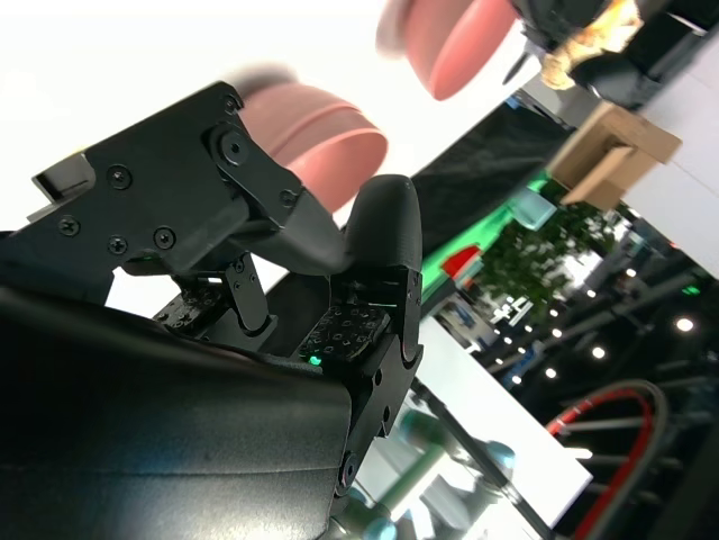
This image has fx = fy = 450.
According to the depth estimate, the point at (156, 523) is 59 millimetres from the camera.
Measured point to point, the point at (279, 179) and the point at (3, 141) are 183 millimetres apart.
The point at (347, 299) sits 132 millimetres from the camera.
